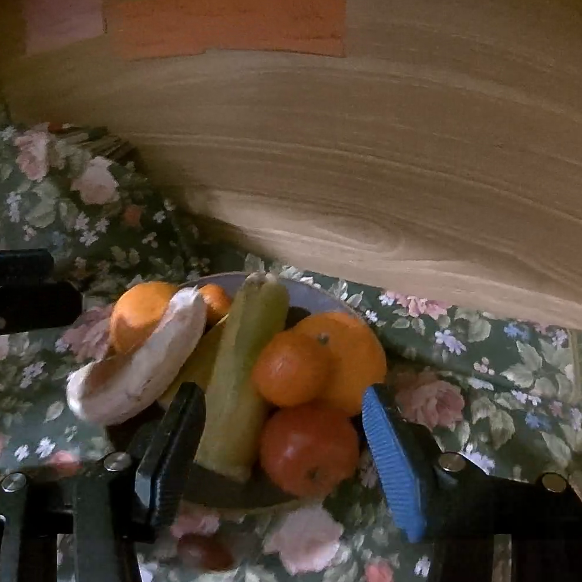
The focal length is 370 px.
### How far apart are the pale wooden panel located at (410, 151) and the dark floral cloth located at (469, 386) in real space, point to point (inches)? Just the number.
7

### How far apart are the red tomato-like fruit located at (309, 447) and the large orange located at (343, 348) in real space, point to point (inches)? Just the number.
2

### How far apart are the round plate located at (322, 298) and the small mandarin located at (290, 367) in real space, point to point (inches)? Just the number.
5

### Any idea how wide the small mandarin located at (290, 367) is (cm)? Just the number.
4

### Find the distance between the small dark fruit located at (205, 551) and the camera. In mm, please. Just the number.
151

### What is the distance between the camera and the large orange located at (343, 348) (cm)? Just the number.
19

